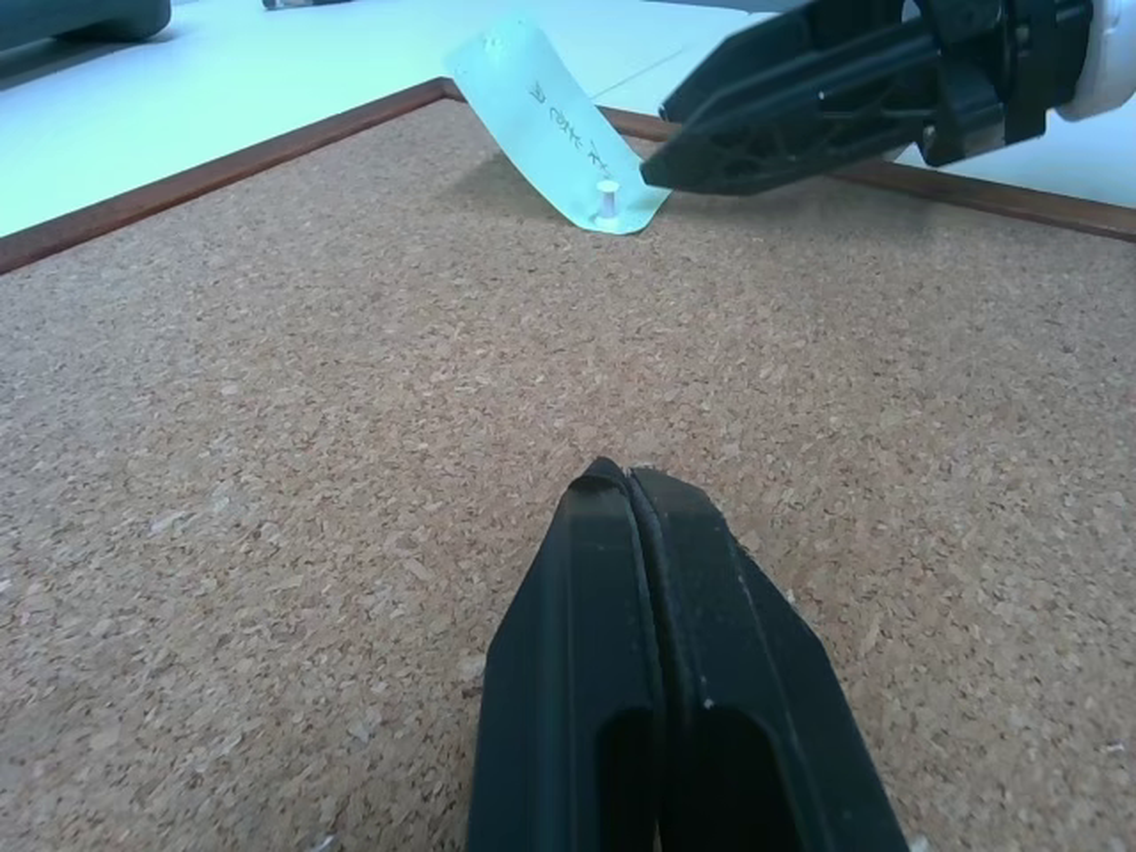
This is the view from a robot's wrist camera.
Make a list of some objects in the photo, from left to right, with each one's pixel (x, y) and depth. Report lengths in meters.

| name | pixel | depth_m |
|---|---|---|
| brown cork board | [284, 449] | 0.131 |
| light green paper note | [510, 75] | 0.200 |
| white push pin | [607, 215] | 0.202 |

